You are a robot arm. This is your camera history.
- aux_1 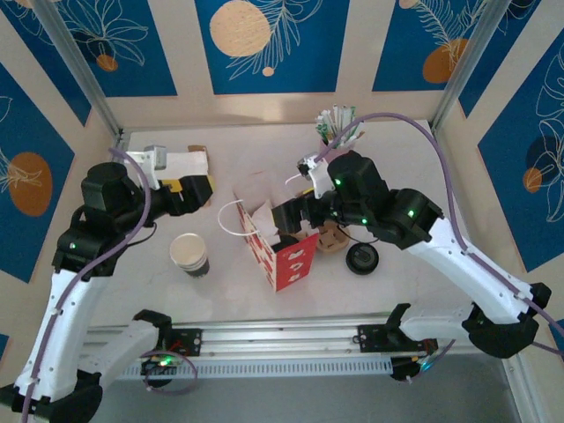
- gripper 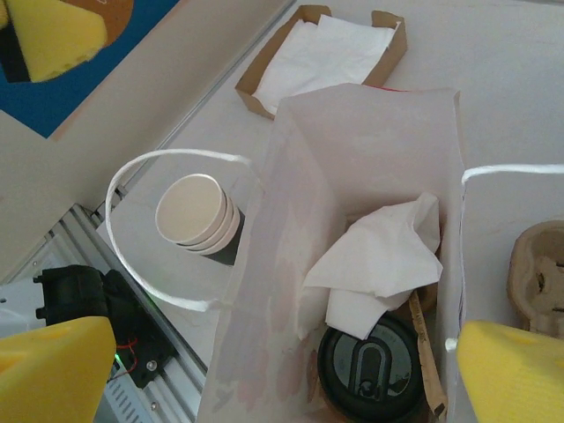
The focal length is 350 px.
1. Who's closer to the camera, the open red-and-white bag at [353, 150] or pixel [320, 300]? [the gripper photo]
Going with the open red-and-white bag at [353, 150].
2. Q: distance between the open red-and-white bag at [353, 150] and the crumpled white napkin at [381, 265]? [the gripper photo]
Close to 10.8 cm.
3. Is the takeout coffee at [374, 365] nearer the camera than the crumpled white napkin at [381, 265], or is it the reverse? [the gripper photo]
The nearer one is the takeout coffee.
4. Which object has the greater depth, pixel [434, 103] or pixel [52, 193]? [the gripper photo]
Pixel [52, 193] is further away.
